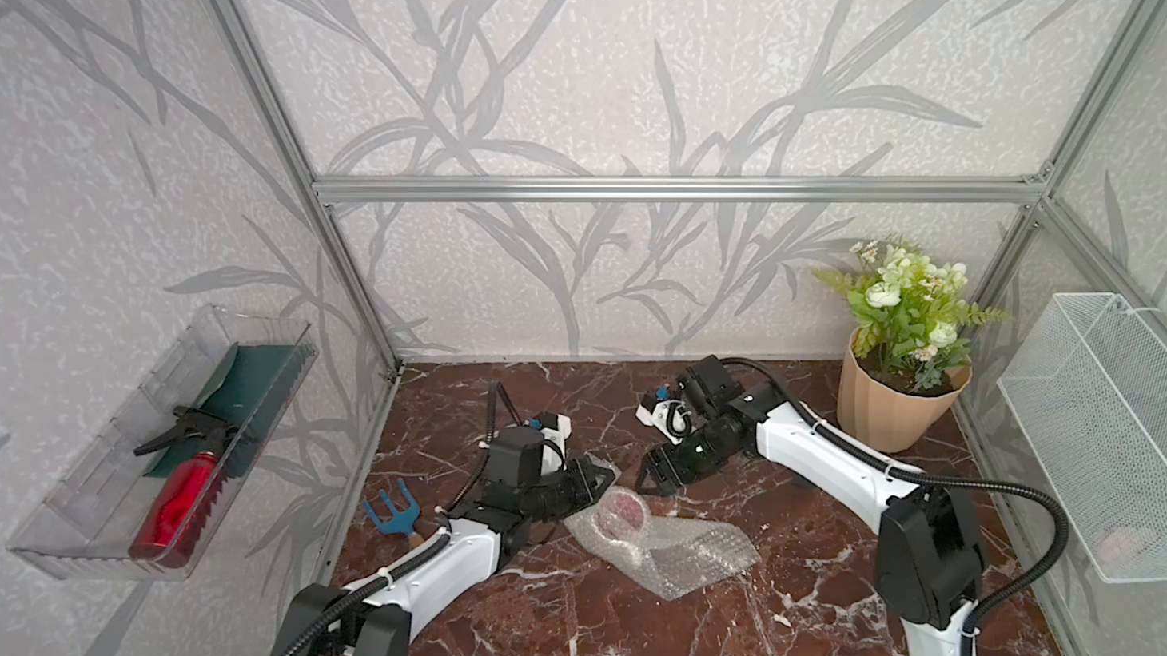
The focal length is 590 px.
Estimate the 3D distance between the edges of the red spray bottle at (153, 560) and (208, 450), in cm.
13.2
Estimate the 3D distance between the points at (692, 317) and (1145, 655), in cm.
87.8
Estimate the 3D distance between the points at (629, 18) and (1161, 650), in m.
1.101
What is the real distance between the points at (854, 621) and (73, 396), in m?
0.990
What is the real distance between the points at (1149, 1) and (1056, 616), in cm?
86.4
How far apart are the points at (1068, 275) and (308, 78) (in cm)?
119.6
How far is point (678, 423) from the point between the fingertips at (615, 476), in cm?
13.1
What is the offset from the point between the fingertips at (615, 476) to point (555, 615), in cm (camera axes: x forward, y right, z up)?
1.1, -9.0, -21.2
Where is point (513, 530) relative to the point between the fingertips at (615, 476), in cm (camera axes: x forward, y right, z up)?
-21.5, -10.3, -3.8
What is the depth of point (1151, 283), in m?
0.791
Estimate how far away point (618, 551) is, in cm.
88.5
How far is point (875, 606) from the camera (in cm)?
90.1
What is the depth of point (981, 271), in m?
1.110
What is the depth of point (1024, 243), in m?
1.018
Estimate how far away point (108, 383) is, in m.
0.625
